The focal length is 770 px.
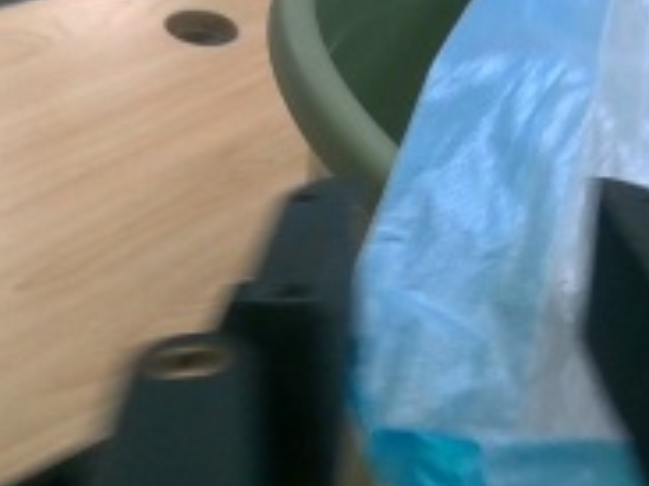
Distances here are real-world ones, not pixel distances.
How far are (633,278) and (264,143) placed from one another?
15.12 inches

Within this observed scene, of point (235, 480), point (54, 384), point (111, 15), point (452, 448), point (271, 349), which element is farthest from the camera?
point (111, 15)

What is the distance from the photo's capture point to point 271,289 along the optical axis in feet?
0.277

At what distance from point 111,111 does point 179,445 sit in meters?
0.418

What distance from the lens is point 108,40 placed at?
1.688ft

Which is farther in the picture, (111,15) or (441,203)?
(111,15)

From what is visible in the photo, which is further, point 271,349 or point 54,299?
point 54,299

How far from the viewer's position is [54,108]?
45.4 centimetres

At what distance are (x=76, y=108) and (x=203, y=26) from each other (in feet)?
0.422

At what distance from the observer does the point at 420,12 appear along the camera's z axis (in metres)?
0.242

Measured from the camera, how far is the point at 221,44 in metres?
0.535

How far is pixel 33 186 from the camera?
0.405 m

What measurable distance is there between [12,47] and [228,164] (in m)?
0.161

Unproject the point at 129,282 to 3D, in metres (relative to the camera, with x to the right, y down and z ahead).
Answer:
(-0.087, 0.018, 0.367)

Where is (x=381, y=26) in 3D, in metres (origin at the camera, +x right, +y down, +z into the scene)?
(0.018, -0.065, 0.232)

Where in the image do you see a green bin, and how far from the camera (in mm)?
[367, 8], 223 mm

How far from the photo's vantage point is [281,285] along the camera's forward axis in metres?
0.085

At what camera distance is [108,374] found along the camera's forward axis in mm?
328
